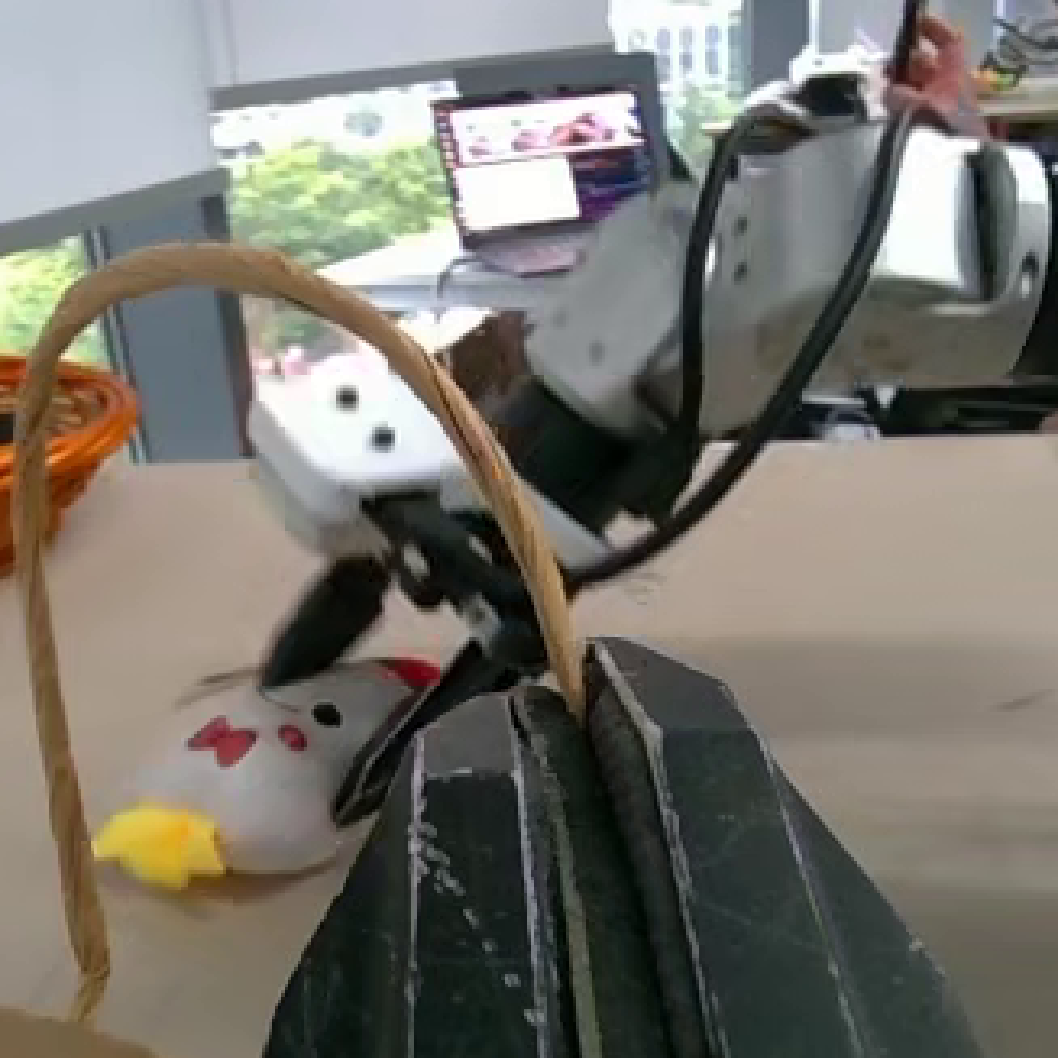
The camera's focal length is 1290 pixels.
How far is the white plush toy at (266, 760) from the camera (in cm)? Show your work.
Physical size ≈ 5.5 cm
Edge pixels: (252, 687), (288, 871)
Size in pixels = √((288 - 252)² + (871 - 687)²) = 187 px
Distance = focal length · physical size / size in pixels = 1290 · 5.5 / 187 = 37.9 cm
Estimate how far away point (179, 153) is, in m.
1.37
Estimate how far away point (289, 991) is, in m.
0.07
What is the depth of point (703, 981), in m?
0.06
